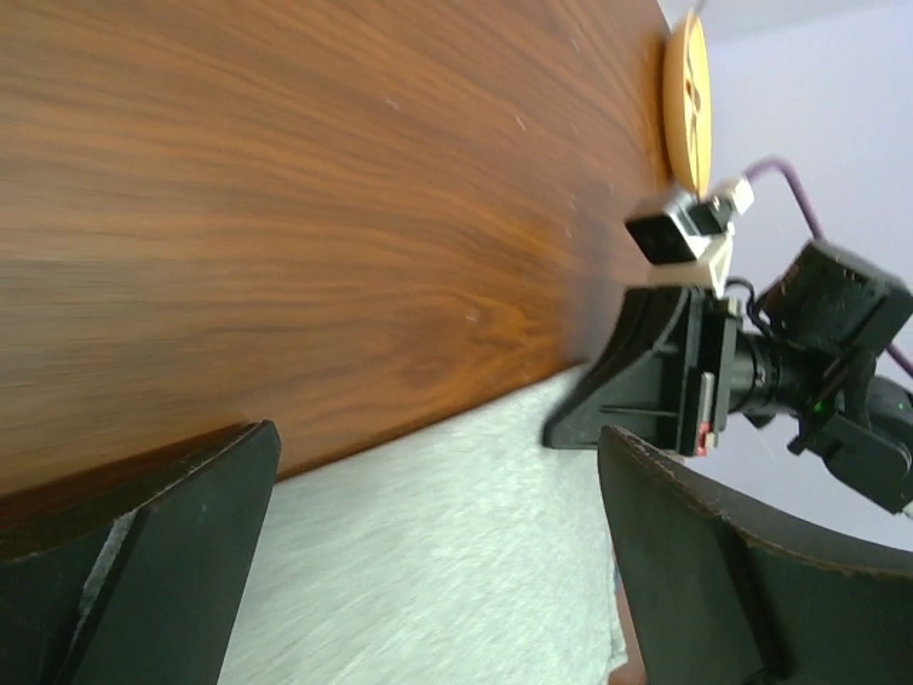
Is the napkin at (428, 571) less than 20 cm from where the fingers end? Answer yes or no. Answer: yes
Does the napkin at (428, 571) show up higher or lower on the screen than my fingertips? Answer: lower
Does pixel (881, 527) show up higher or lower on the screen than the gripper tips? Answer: lower
